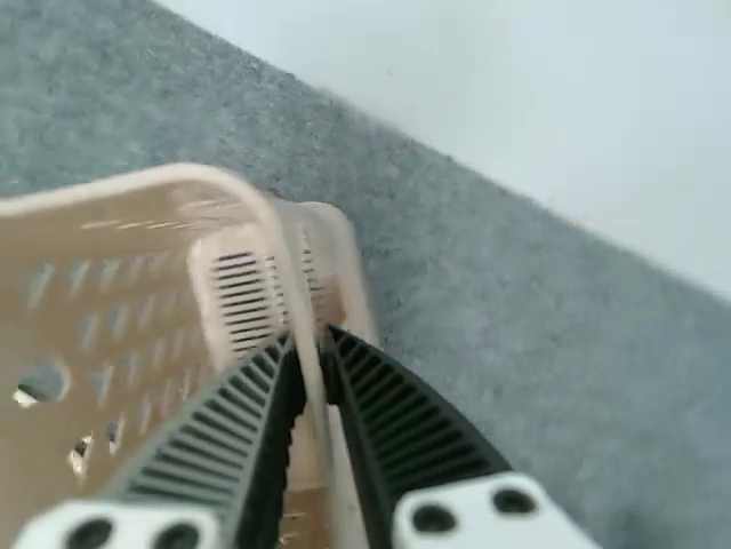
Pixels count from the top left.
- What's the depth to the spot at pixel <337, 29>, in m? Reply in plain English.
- The depth of the spot at pixel <337, 29> is 0.285 m.
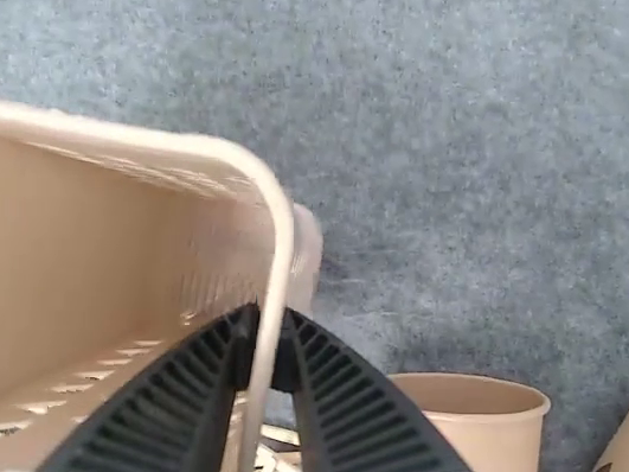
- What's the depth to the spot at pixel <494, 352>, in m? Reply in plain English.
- The depth of the spot at pixel <494, 352> is 0.259 m.
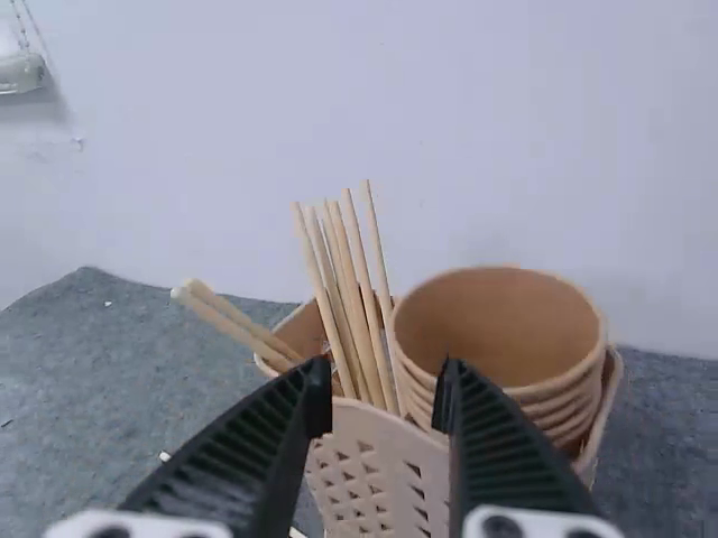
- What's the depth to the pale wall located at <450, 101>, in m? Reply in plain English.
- The depth of the pale wall located at <450, 101> is 0.375 m.
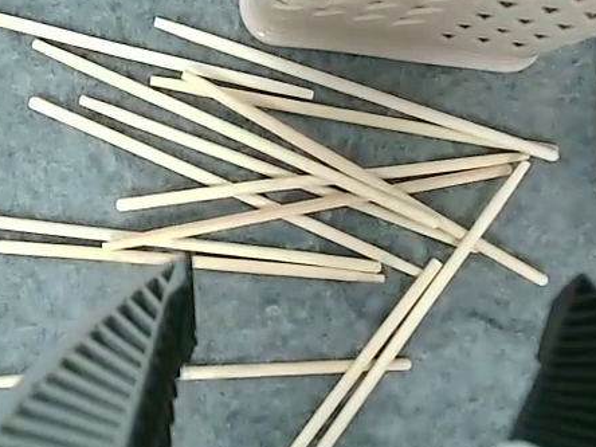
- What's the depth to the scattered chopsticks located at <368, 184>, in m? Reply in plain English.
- The depth of the scattered chopsticks located at <368, 184> is 0.259 m.
